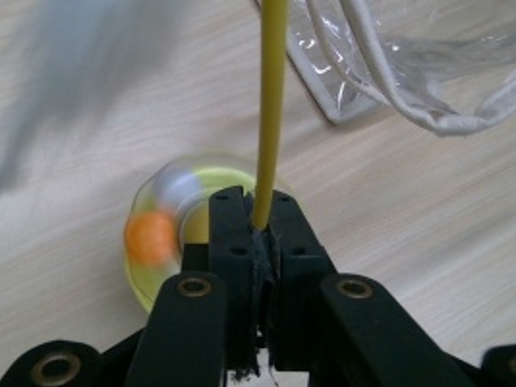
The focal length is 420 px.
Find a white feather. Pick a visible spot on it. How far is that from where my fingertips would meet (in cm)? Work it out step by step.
Where the fingertips would meet: pixel (248, 229), depth: about 11.4 cm
White feather: pixel (93, 39), depth: about 26.6 cm
Forward = object depth - fingertip depth = 26.6 - 11.4 = 15.2 cm
Right of the fingertips: about -8.5 cm
Down from the fingertips: about -11.0 cm
Straight-line distance = sqrt(forward^2 + right^2 + down^2) = sqrt(15.2^2 + (-8.5)^2 + (-11.0)^2) = 20.6 cm
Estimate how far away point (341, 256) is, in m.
0.26
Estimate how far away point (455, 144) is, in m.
0.29
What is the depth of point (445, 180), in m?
0.28
